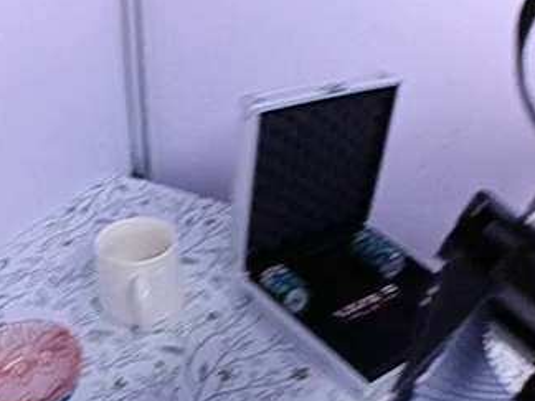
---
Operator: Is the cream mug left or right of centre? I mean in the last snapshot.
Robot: left
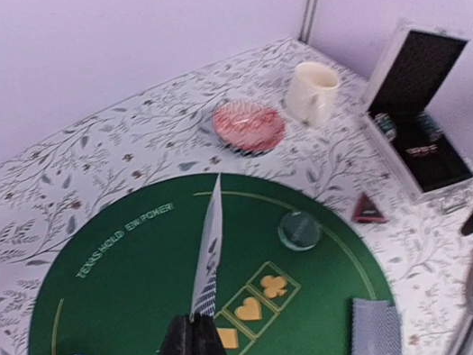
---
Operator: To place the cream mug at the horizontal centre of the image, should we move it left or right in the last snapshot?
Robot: left
